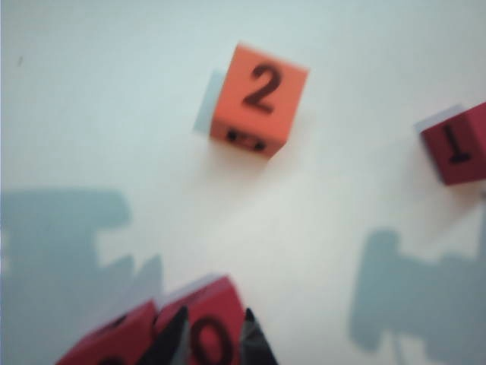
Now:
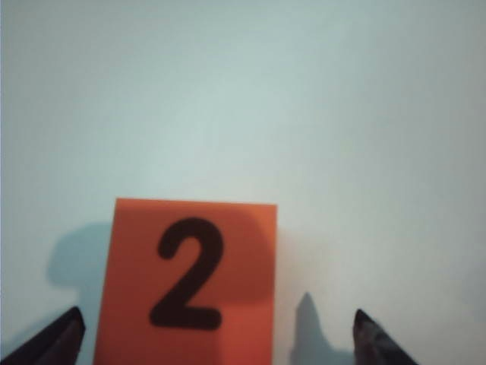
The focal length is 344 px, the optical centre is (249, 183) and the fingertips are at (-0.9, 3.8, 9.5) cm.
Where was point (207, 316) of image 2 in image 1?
[267, 109]
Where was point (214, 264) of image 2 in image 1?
[275, 87]
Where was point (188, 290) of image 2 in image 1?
[261, 95]
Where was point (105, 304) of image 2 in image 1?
[223, 91]
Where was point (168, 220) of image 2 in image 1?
[259, 61]
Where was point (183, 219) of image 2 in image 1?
[266, 62]
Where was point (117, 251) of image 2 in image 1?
[232, 68]
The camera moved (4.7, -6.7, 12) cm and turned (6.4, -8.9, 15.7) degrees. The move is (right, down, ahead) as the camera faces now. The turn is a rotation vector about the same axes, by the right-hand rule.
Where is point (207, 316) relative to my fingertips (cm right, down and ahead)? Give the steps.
In image 1: (267, 109)
Lens distortion: small
Corrected for the turn = (267, 109) rotated by (-6.4, 8.9, -15.7) degrees = (304, 138)
Parallax in y = 138 - 316 = -178 px
Pixels from centre = 138 - 183 = -45 px
Depth = (focal length × move down - pixels from centre × move ahead) / parallax = (344 × (-6.7) - (-45) × 12) / (-178) = (-2304.8 - (-540)) / (-178) = -1764.8 / (-178) = 9.9 cm
Right of the camera = (x - centre x) × depth / focal length = (207 - 249) × 9.9 / 344 = -1.2 cm
Down from the camera = (y - centre y) × depth / focal length = (316 - 183) × 9.9 / 344 = 3.8 cm
From the fingertips = (right, down, depth) - fingertips = (-1.2, 3.8, 9.9) - (-0.9, 3.8, 9.5) = (-0.3, 0.0, 0.4) cm
If I closed now, would that point be between the fingertips? yes
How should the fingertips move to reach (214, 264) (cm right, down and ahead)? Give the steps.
In image 1: (275, 87)
Lens distortion: small
Corrected for the turn = (275, 87) rotated by (-6.4, 8.9, -15.7) degrees = (306, 115)
Parallax in y = 115 - 264 = -149 px
Pixels from centre = 115 - 183 = -68 px
Depth = (focal length × move down - pixels from centre × move ahead) / parallax = (344 × (-6.7) - (-68) × 12) / (-149) = (-2304.8 - (-816)) / (-149) = -1488.8 / (-149) = 10.0 cm
Right of the camera = (x - centre x) × depth / focal length = (214 - 249) × 10.0 / 344 = -1.0 cm
Down from the camera = (y - centre y) × depth / focal length = (264 - 183) × 10.0 / 344 = 2.4 cm
From the fingertips = (right, down, depth) - fingertips = (-1.0, 2.4, 10.0) - (-0.9, 3.8, 9.5) = (-0.1, -1.4, 0.5) cm
If I closed now, would that point be between the fingertips? maybe
